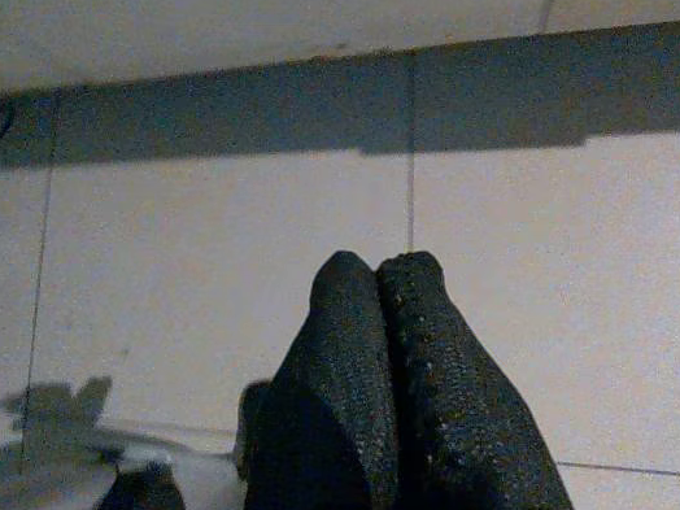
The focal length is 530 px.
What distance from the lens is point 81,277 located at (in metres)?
0.747

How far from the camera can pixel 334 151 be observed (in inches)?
26.47

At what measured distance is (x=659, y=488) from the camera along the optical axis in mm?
543

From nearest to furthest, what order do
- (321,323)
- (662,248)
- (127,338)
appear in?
(321,323), (662,248), (127,338)

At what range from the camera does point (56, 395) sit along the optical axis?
0.730 meters

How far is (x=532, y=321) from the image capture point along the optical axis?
591 mm

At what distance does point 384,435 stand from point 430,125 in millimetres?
623

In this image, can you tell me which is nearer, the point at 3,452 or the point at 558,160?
the point at 558,160

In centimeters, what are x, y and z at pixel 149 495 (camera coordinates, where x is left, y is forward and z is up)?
(12.9, 36.1, -16.3)

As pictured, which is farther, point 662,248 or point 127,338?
point 127,338

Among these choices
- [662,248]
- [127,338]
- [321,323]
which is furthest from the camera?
[127,338]

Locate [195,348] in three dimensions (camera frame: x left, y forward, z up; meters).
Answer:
(0.188, 0.687, -0.121)

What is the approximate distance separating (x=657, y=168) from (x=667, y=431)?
28.4 cm

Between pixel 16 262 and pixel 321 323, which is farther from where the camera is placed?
pixel 16 262

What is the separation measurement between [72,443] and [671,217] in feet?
2.614

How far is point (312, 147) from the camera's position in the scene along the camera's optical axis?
0.680 meters

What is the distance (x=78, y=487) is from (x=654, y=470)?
538 millimetres

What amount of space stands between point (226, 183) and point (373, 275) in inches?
25.50

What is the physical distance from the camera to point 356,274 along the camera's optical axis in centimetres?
8.1

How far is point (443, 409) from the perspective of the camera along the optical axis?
61 mm

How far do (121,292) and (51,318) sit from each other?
0.387 feet

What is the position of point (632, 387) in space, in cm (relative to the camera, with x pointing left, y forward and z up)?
(-31.2, 56.0, -14.1)

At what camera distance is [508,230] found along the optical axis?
0.609 meters
